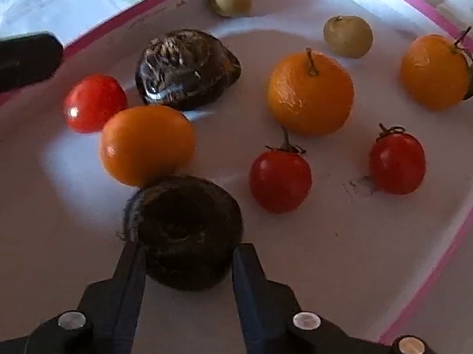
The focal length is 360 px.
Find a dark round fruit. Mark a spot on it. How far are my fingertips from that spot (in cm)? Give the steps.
Where the fingertips would meet: pixel (191, 256), depth ≈ 12.9 cm
Dark round fruit: pixel (187, 223), depth ≈ 12.7 cm
Forward = object depth - fingertip depth = 12.7 - 12.9 = -0.2 cm
Right of the fingertips ≈ -0.1 cm
Down from the fingertips ≈ -1.3 cm
Distance = √(forward² + right² + down²) = √((-0.2)² + (-0.1)² + (-1.3)²) = 1.3 cm
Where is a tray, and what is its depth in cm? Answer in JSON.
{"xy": [13, 238], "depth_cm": 15.5}
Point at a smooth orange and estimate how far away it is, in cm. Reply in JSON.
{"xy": [435, 68], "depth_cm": 14.9}
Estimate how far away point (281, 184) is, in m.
0.14
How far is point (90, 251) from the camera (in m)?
0.15
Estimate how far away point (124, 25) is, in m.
0.18
